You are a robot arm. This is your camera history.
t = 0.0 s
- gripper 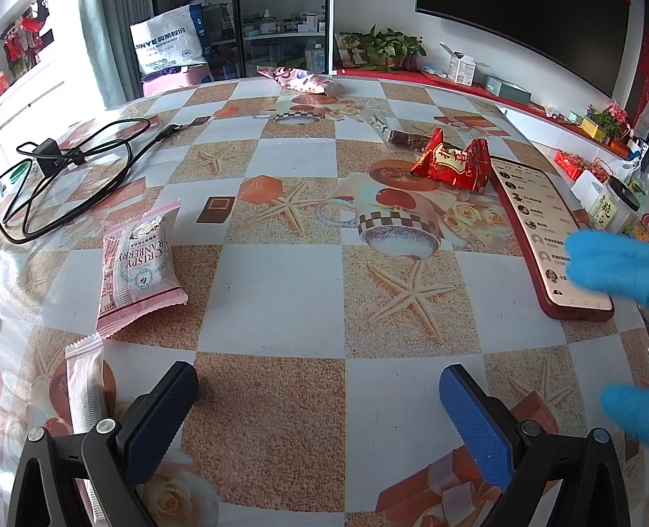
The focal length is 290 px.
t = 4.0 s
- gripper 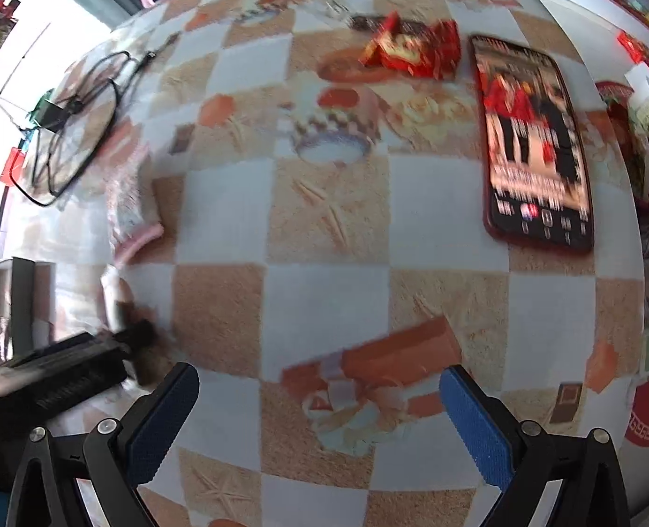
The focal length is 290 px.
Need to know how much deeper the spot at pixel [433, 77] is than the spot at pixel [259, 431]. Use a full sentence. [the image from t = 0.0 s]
The additional distance from the camera to the spot at pixel [433, 77], beyond the spot at pixel [259, 431], is 1.410 meters.
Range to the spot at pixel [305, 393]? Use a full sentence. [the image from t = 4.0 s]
Looking through the camera, the spot at pixel [305, 393] is about 0.181 meters away.
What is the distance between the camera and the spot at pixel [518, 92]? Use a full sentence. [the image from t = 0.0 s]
The range from the camera to the spot at pixel [518, 92] is 1.524 meters.
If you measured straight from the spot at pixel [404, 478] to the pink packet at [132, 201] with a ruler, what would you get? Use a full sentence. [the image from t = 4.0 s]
The distance from the spot at pixel [404, 478] to the pink packet at [132, 201] is 0.318 meters.
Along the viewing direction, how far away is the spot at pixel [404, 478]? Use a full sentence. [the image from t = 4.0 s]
The camera sees the spot at pixel [404, 478] at a depth of 0.157 meters.
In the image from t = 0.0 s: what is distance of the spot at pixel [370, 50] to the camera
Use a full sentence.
The spot at pixel [370, 50] appears at a camera distance of 1.387 meters.
